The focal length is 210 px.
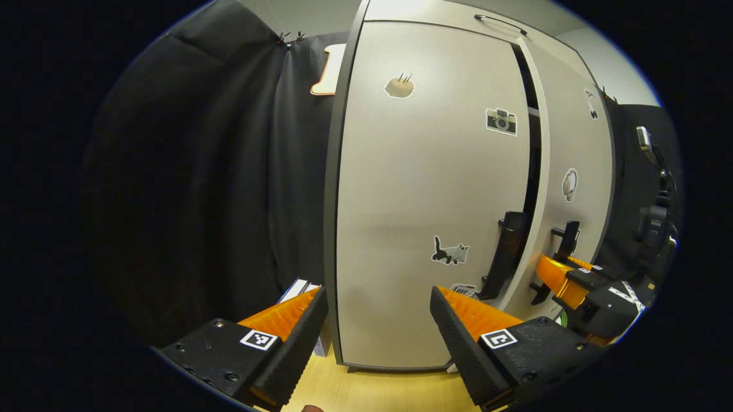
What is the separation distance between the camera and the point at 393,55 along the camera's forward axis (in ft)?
0.65

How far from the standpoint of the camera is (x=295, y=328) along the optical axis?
3.28 inches

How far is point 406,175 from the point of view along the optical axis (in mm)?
225

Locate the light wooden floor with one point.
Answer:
(379,389)

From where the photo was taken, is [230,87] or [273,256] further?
[273,256]

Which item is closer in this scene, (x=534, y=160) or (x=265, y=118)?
(x=534, y=160)

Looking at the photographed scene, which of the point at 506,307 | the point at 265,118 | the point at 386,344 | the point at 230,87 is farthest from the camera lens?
the point at 265,118

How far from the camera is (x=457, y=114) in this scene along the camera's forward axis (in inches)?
7.99

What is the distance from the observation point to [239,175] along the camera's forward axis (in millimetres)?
544

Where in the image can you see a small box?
(300, 291)

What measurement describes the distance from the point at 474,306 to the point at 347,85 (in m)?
0.28

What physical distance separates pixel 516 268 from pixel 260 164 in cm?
71.9

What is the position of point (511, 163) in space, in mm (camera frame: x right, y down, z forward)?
(181, -60, 203)

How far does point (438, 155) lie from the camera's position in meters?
0.22

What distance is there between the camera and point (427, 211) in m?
0.23

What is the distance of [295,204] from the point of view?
0.67m

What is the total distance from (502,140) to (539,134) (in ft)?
0.23

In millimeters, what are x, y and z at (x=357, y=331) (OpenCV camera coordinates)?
(-19, 241, 285)

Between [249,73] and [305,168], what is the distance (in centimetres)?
45.9
